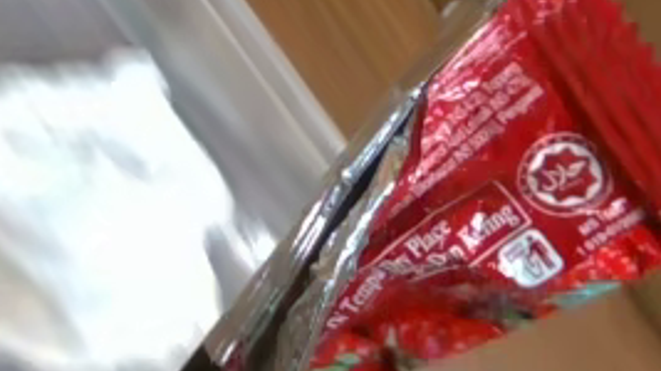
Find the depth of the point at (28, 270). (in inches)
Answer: Around 13.5 inches.
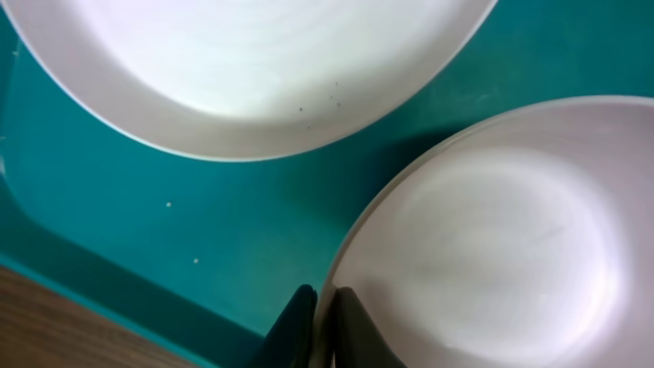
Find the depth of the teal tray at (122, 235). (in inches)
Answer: Around 5.9 inches.
